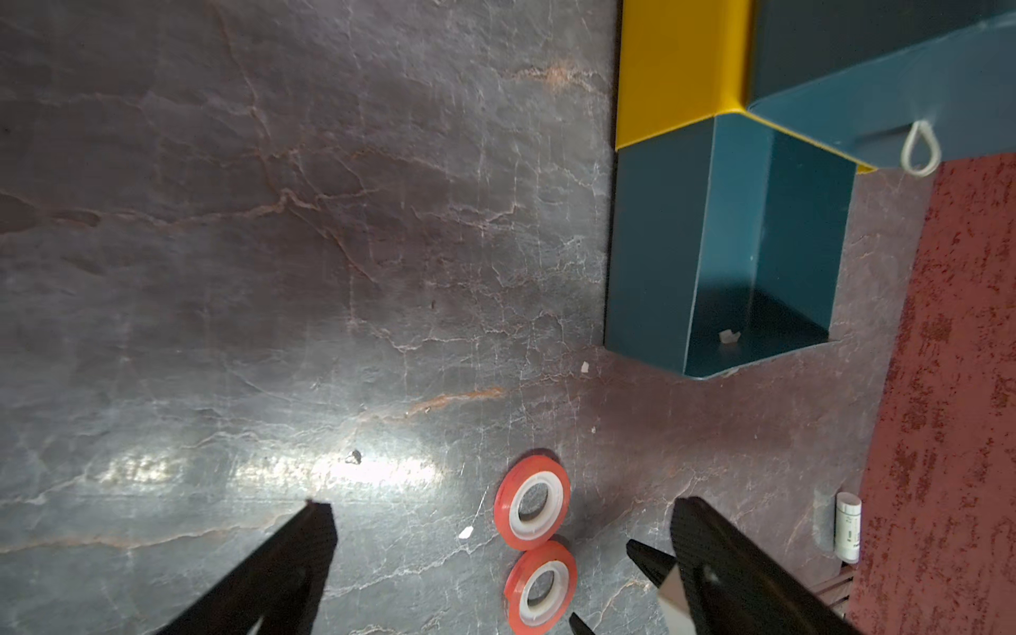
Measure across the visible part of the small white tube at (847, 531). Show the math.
True span ~ 10.1 cm
Endpoints: (846, 562), (849, 493)
Apparent span = sqrt((849 - 846)**2 + (562 - 493)**2) = 69 px
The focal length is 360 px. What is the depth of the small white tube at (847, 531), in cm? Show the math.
Distance from the camera = focal length * true span / apparent span = 360 * 10.1 / 69 = 52.7 cm
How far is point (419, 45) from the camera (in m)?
0.16
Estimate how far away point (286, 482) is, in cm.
15.2
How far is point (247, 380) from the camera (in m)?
0.14
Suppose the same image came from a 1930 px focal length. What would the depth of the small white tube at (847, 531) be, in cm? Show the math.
Distance from the camera = focal length * true span / apparent span = 1930 * 10.1 / 69 = 282.5 cm
